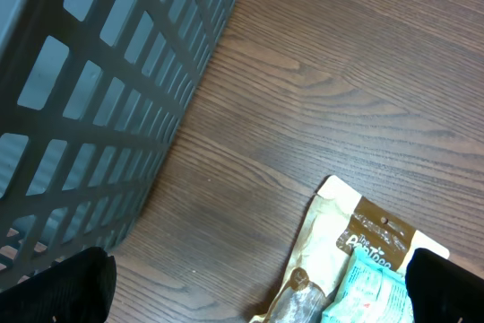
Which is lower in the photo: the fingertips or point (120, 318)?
point (120, 318)
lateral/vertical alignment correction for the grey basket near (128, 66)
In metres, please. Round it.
left by 0.07 m and up by 0.05 m
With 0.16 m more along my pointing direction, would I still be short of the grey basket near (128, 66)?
no
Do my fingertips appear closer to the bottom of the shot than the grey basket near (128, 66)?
yes
